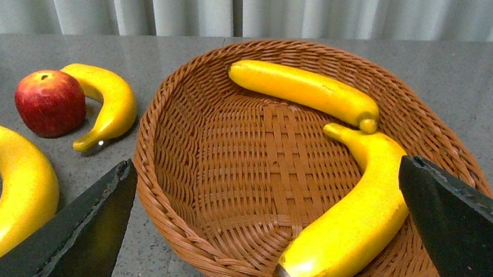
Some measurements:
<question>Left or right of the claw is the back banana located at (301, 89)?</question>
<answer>right</answer>
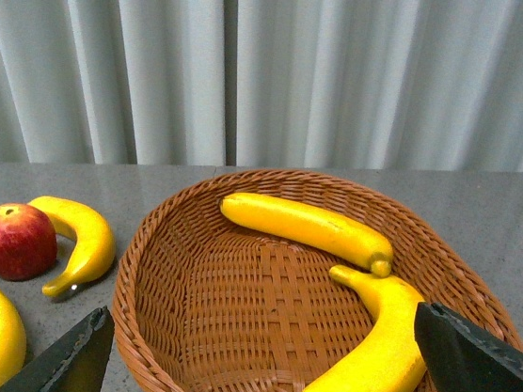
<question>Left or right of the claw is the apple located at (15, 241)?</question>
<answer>left</answer>
